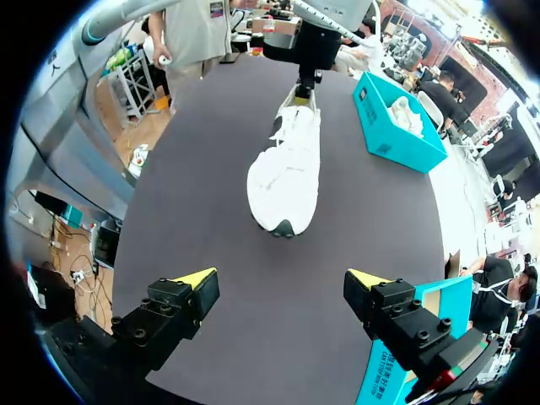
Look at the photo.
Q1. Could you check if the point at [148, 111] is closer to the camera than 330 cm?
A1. yes

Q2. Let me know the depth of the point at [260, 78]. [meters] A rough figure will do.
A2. 0.57

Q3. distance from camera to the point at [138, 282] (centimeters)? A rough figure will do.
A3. 27

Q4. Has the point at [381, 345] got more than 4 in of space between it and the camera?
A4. yes

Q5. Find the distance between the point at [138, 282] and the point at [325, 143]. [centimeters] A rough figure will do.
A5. 60

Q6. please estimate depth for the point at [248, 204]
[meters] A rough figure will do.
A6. 0.38

